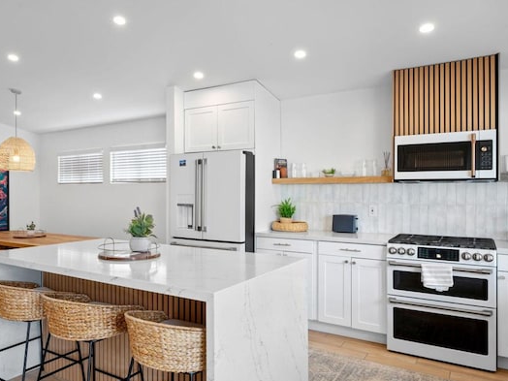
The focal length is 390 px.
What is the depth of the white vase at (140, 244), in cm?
261.1
